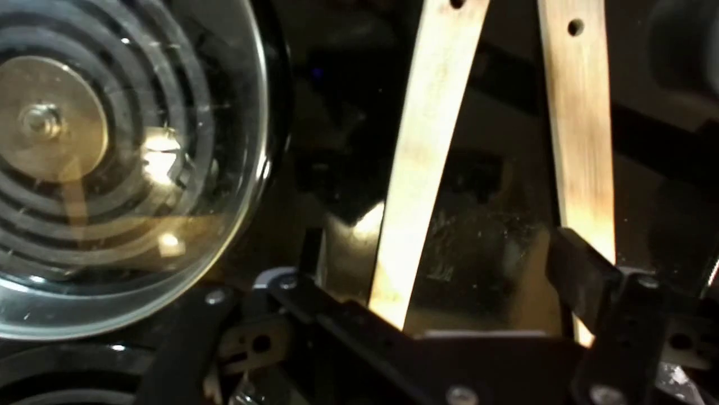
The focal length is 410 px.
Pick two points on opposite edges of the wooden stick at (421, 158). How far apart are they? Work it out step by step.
Actual size ≈ 2.4 cm
Edge pixels: (395, 151), (443, 164)
Size in pixels = √((443 − 395)² + (164 − 151)²) = 50 px
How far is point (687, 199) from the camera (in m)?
0.202
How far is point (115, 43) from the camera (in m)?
0.169
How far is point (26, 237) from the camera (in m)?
0.193
